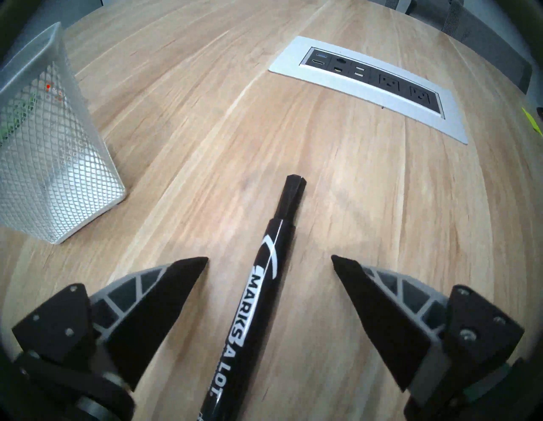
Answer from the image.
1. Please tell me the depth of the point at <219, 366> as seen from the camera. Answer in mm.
Approximately 87 mm.
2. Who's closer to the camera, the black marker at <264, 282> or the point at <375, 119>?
Closer: the black marker at <264, 282>
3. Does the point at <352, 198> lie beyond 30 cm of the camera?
No.
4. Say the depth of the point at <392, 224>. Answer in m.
Its depth is about 0.143 m.
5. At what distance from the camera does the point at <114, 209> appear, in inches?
Estimated at 5.4 in.
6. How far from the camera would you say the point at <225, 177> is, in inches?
6.1 in from the camera.
